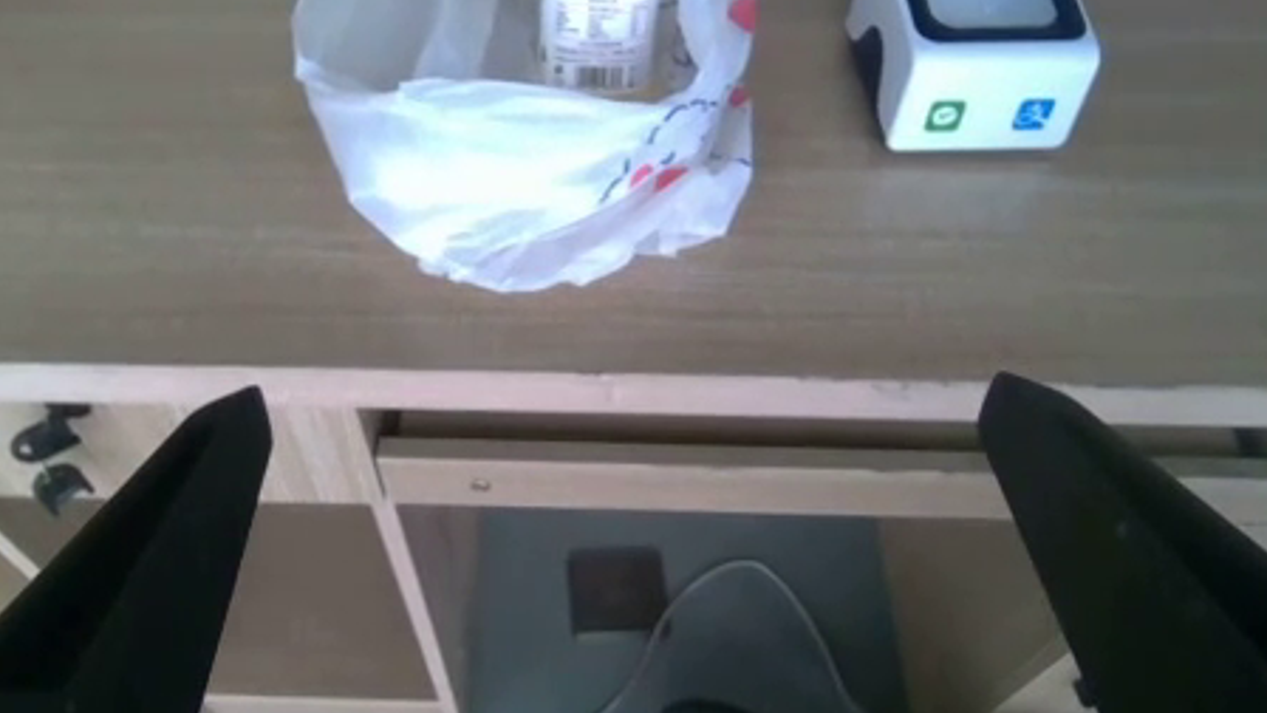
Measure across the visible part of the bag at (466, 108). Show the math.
Real span ~ 21.1 cm
Opposite edges: (312, 108), (750, 108)
Span in the image = 750 - 312 = 438 px
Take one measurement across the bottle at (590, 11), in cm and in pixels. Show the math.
Real span ~ 5.8 cm
Opposite edges: (542, 10), (661, 13)
Span in the image = sqrt((661 - 542)**2 + (13 - 10)**2) = 119 px
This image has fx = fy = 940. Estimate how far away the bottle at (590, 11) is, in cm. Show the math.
Depth = focal length * real span / span in the image = 940 * 5.8 / 119 = 45.8 cm
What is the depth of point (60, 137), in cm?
49.3
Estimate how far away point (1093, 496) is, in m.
0.105
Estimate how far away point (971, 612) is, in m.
0.898
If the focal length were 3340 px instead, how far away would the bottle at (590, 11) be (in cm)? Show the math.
Depth = focal length * real span / span in the image = 3340 * 5.8 / 119 = 162.8 cm
